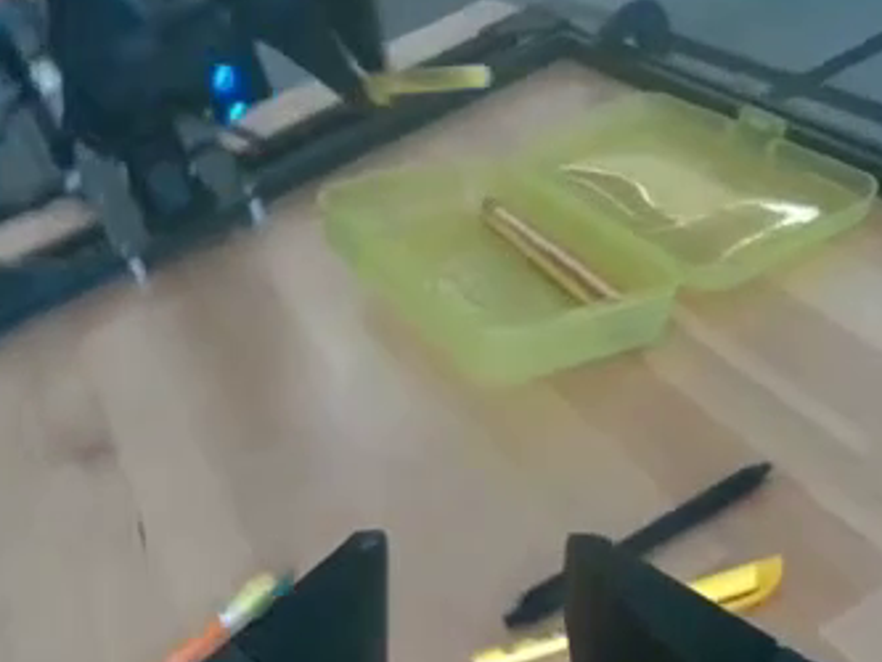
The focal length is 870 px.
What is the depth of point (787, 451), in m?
0.414
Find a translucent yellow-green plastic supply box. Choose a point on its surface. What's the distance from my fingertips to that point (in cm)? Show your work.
Where the fingertips would meet: pixel (481, 580), depth ~ 10.9 cm
Translucent yellow-green plastic supply box: pixel (655, 160), depth ~ 61.0 cm
Forward = object depth - fingertip depth = 61.0 - 10.9 = 50.1 cm
Right of the fingertips ~ 17.2 cm
Down from the fingertips ~ -21.2 cm
Distance = sqrt(forward**2 + right**2 + down**2) = sqrt(50.1**2 + 17.2**2 + (-21.2)**2) = 57.1 cm
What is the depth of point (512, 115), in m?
0.714
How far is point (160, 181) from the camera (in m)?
0.682
